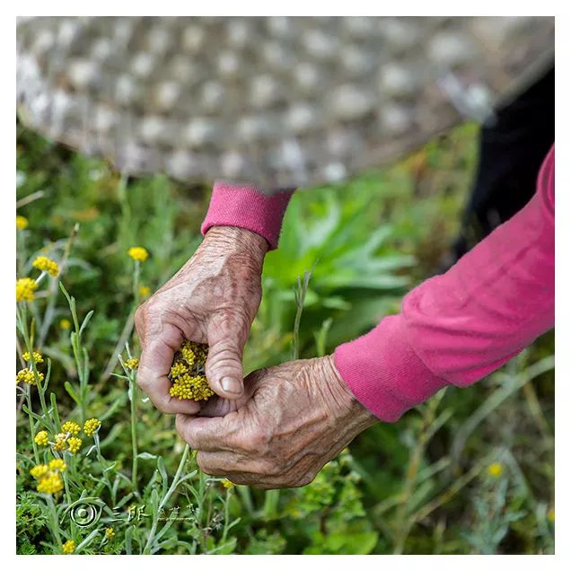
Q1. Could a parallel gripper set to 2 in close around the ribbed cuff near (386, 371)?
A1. No

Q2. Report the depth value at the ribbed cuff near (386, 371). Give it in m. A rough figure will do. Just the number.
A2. 1.00

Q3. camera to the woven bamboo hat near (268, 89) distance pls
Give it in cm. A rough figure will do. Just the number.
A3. 72

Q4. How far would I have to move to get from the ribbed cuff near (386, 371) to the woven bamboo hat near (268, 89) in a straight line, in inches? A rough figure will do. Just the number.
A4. 14

